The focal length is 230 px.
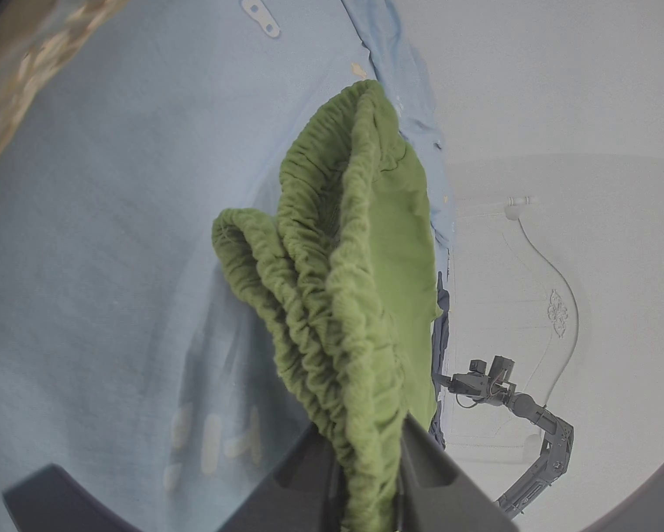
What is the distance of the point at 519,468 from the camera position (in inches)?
19.98

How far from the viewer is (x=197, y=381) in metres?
0.074

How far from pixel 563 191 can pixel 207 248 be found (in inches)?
69.82

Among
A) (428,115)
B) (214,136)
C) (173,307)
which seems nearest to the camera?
(173,307)

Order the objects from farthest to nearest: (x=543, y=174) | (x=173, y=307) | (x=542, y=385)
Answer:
(x=543, y=174), (x=542, y=385), (x=173, y=307)

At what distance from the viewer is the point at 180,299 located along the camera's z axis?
7.6 centimetres

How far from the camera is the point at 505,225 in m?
1.050

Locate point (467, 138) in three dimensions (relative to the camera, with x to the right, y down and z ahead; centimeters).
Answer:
(92.9, -93.5, 132.3)

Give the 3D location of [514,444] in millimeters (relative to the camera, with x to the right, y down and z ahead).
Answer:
(739, 739, 576)

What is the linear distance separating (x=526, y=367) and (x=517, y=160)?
1.434 metres

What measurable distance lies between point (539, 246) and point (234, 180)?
1.378 m

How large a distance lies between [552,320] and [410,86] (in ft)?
3.594

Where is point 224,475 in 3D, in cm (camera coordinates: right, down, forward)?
(-5.0, 8.7, 6.9)

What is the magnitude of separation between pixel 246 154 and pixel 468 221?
1.383 metres

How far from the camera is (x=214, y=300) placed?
88 millimetres

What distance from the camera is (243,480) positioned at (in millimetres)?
75

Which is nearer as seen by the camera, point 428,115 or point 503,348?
point 428,115

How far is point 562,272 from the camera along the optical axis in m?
0.771

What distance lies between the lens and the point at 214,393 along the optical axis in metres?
0.078

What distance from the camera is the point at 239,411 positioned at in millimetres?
85

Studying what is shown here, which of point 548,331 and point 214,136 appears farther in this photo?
point 548,331

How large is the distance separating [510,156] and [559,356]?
1.468 m

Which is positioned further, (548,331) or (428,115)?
(548,331)
